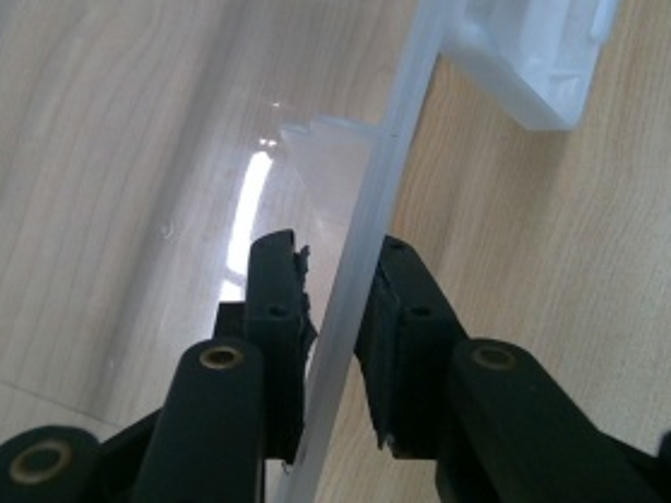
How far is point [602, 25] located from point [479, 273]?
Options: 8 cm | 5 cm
8 cm
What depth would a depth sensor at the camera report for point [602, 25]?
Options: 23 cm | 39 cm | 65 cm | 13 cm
13 cm
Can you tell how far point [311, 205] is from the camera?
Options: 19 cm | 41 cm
19 cm
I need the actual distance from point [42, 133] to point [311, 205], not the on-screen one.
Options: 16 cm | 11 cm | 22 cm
11 cm
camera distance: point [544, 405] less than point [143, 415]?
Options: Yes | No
Yes
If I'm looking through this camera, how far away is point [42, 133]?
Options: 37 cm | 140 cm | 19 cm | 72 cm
19 cm
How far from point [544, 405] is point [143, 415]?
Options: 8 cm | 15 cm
15 cm
